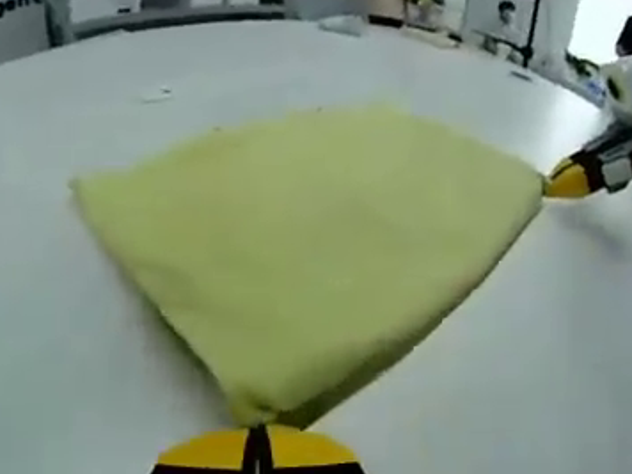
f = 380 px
Guess how far the yellow garment seen at (315, 235) is from the lens.
A. 0.062 m
B. 0.034 m
C. 0.115 m
D. 0.213 m
Answer: D.
depth from camera for pixel (137, 444)
A. 0.193 m
B. 0.065 m
C. 0.112 m
D. 0.334 m
Answer: C.
Is pixel (63, 426) or pixel (419, 284) the nearer one?
A. pixel (63, 426)
B. pixel (419, 284)
Answer: A.
Which is more close to camera, pixel (469, 100) or pixel (48, 309)?
A. pixel (48, 309)
B. pixel (469, 100)
Answer: A.
How far is pixel (169, 462) from where the picture was taken?
A. 0.179 m
B. 0.119 m
C. 0.079 m
Answer: C.
